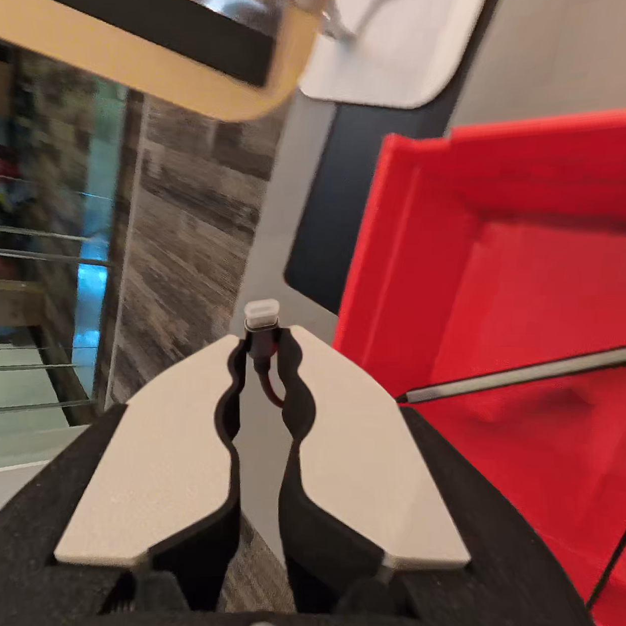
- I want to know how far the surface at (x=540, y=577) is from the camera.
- about 2.4 in
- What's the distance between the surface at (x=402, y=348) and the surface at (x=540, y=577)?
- about 8.5 in
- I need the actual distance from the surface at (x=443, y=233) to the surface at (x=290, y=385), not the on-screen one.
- about 7.9 in
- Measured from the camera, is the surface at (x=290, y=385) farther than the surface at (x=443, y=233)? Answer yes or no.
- no
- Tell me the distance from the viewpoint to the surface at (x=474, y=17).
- about 12.0 in
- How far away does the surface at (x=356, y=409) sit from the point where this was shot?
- about 3.7 in
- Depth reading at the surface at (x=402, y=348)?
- about 10.9 in
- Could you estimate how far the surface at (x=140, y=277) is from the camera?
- about 96.3 in
